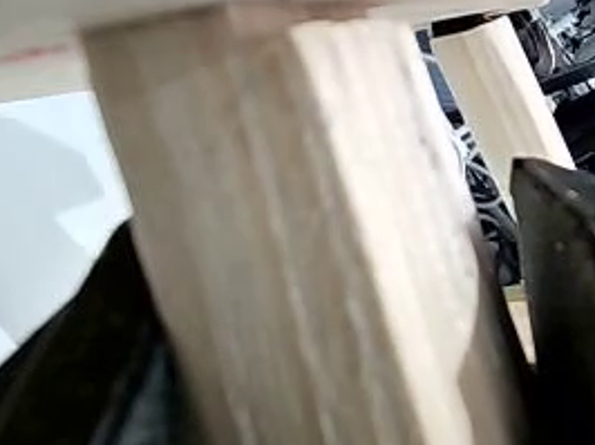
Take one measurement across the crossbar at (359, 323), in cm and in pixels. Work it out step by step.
Actual span ≈ 3.0 cm
Opposite edges: (185, 372), (487, 289)
Span in pixels = √((487 - 185)² + (372 - 289)²) = 313 px
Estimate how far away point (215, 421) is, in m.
0.06
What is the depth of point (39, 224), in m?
0.29
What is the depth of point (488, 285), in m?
0.07
